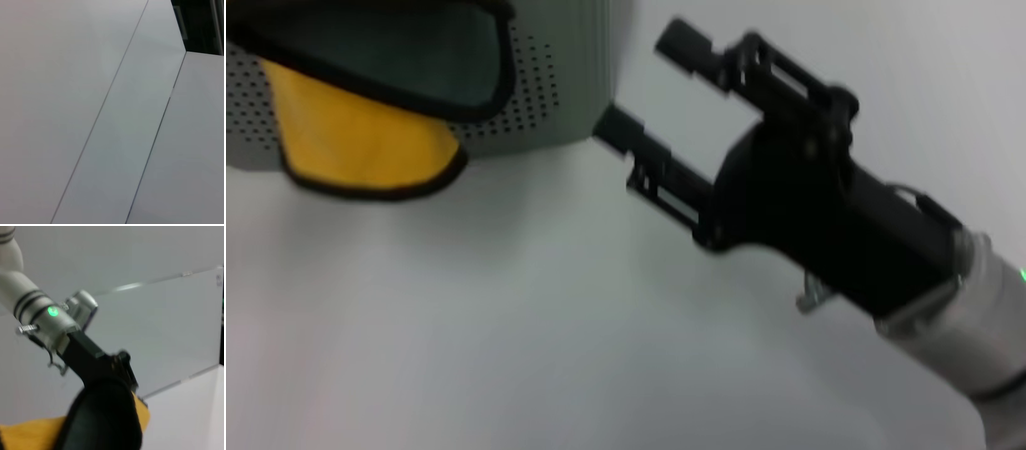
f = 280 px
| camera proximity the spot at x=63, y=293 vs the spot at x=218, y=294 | spot at x=63, y=293 |
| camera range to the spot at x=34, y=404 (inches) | 30 |
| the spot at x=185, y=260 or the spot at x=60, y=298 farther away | spot at x=185, y=260 |
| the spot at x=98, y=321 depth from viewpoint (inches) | 31 |
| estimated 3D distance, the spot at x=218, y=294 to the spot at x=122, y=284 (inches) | 16 |
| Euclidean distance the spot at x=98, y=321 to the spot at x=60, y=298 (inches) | 5 |
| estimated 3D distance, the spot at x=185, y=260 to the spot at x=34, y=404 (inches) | 25 |
